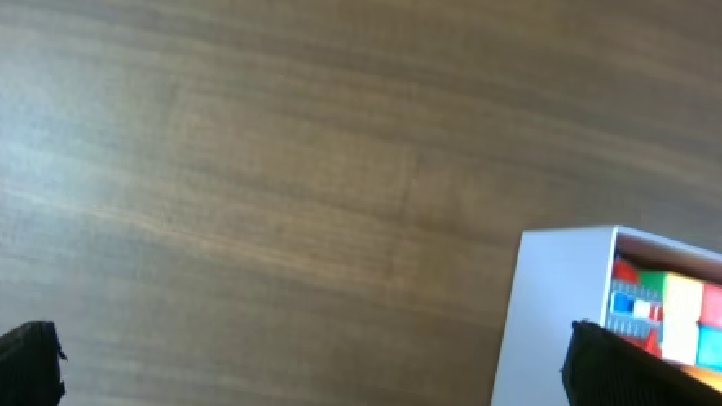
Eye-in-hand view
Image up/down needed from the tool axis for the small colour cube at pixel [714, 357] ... down
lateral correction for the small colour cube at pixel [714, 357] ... right: 23.6 cm
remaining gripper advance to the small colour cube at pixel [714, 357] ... 15.6 cm
